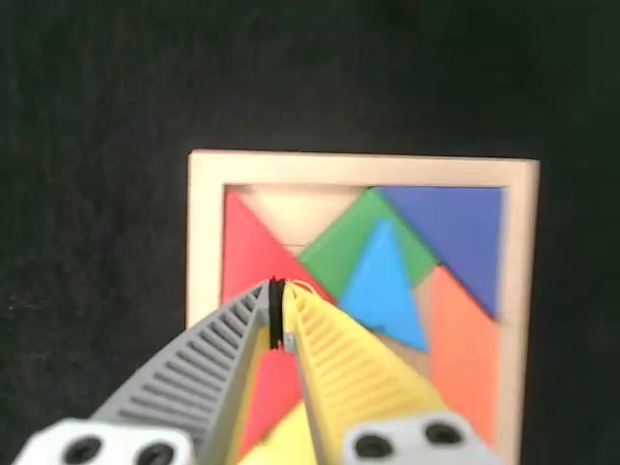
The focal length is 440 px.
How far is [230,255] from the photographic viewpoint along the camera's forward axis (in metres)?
0.15

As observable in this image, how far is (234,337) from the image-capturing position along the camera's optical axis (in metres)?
0.10

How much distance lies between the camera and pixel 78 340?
0.15 metres

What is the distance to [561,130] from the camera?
0.557 feet

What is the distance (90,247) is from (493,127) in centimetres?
15.0

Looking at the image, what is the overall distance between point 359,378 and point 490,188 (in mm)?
103

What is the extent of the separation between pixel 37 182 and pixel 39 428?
81 millimetres

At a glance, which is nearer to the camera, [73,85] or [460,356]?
[73,85]

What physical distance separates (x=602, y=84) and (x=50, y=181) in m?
0.20

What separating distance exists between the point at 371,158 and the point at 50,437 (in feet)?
0.40

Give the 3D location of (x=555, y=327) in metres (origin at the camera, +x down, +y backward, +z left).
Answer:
(0.040, -0.174, -0.101)

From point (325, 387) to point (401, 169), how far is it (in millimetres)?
93

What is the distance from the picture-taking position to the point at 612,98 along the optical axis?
0.565 ft

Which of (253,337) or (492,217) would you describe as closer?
(253,337)

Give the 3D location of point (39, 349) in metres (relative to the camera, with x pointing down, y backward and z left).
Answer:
(0.040, -0.145, 0.086)

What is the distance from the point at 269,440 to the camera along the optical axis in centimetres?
15.4

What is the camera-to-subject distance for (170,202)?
5.88 inches

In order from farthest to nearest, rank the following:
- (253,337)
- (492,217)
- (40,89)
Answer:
(492,217) → (40,89) → (253,337)

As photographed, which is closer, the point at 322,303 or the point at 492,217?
the point at 322,303

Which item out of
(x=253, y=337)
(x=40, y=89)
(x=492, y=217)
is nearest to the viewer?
(x=253, y=337)

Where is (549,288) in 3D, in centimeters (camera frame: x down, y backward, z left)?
(2.4, -17.3, -9.8)

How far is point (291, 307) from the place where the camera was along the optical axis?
0.12 meters

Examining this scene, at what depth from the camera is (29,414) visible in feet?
0.48
